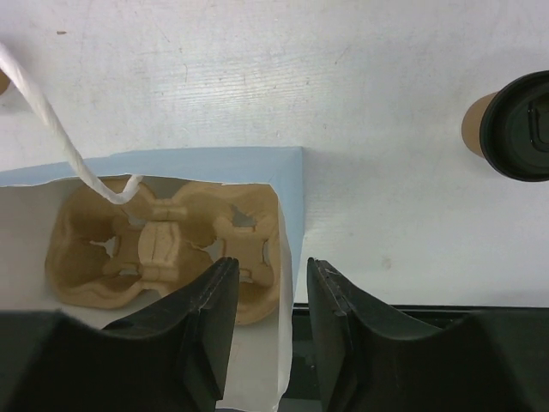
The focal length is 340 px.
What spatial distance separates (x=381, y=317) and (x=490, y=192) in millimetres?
373

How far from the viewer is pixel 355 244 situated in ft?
1.35

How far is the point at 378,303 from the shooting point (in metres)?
0.09

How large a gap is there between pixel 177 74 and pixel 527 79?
0.34m

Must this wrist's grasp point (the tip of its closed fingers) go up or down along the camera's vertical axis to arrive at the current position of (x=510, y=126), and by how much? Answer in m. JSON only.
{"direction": "up", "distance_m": 0.081}

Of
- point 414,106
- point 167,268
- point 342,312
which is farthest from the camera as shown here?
point 414,106

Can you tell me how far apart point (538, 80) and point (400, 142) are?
13.5 centimetres

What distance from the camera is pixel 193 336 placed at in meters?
0.07

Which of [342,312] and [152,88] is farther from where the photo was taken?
[152,88]

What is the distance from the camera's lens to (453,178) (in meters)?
0.38

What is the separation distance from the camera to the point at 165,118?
0.40 meters

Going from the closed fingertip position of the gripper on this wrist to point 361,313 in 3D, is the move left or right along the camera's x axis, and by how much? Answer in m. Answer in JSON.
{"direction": "right", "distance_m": 0.024}

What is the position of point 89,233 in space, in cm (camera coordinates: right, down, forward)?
(-16.5, 2.5, 30.2)

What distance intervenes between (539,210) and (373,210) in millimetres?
182

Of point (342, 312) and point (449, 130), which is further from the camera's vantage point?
point (449, 130)

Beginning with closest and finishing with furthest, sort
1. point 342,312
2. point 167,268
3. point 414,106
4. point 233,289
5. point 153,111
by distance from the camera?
point 342,312, point 233,289, point 167,268, point 414,106, point 153,111

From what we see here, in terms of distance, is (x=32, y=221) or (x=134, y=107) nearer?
(x=32, y=221)

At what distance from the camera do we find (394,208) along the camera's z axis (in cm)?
39.5

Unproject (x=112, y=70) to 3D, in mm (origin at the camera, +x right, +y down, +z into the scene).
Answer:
(-189, -159, 397)

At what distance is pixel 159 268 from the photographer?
25.4 centimetres

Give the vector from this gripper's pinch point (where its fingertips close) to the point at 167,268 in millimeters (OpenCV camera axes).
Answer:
(-75, 29, 102)

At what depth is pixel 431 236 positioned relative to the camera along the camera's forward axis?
0.40m

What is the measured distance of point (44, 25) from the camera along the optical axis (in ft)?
1.29

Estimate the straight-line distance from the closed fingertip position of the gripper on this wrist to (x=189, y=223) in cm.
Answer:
13.5

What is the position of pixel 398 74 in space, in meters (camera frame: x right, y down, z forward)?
(0.135, -0.140, 0.359)

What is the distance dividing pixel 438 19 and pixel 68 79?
16.73 inches

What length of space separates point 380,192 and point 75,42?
40.0cm
